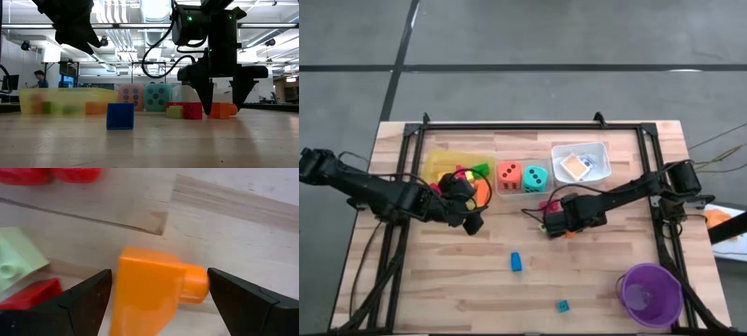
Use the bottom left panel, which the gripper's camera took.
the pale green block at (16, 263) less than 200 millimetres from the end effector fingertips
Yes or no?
yes

